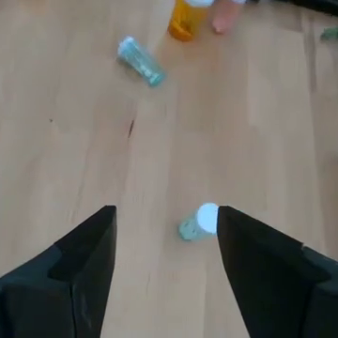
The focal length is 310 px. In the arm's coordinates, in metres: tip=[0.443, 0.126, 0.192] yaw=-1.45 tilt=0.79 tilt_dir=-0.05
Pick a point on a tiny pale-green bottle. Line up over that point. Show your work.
Tiny pale-green bottle: at (198, 222)
Spot straight below the gripper: (113, 271)
Gap right in the image ≈ 0.067 m
Gap up in the image ≈ 0.036 m
Image right, in the arm's axes = (cos(yaw), sin(yaw)) = (cos(-1.45), sin(-1.45)) = (0.121, -0.993)
Image up, in the arm's axes = (-sin(yaw), cos(yaw)) = (0.993, 0.121)
Move = gap right × image right + gap up × image up = 0.067 × (0.121, -0.993) + 0.036 × (0.993, 0.121) = (0.044, -0.062) m
Target = tip + move = (0.443, 0.126) + (0.044, -0.062) = (0.487, 0.064) m
Length of the move = √(0.044² + (-0.062)²) = 0.076 m
Lined up before the move (within 0.02 m)? 0.076 ≥ 0.02, so no
